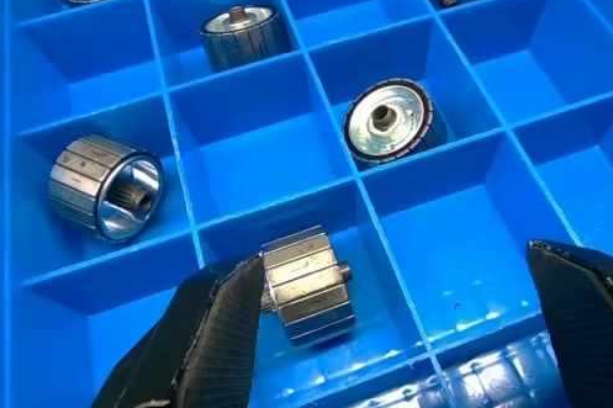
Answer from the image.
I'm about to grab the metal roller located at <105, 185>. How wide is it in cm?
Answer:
That'd be about 3.5 centimeters.
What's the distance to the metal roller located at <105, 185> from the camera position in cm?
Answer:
The camera is 15.5 centimeters from the metal roller located at <105, 185>.
